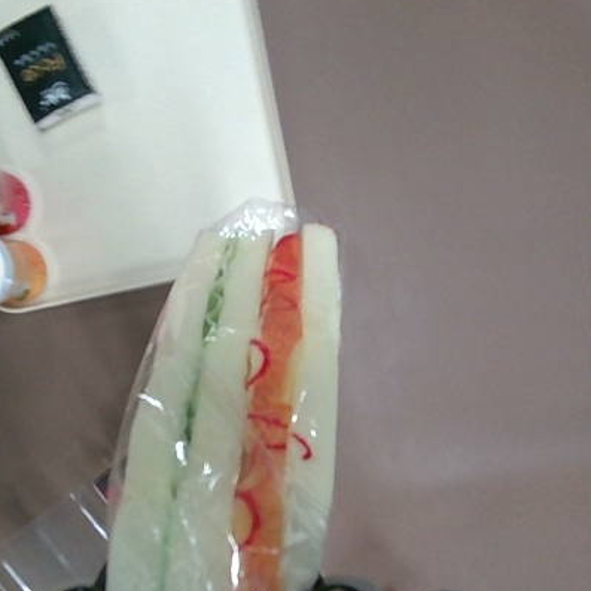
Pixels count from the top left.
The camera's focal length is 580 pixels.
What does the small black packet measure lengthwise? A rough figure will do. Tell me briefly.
The physical length of the small black packet comes to roughly 3 in.
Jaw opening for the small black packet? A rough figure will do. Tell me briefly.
The width of the small black packet is 2 in.
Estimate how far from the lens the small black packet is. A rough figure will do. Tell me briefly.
In camera coordinates, the small black packet has a depth of 17 in.
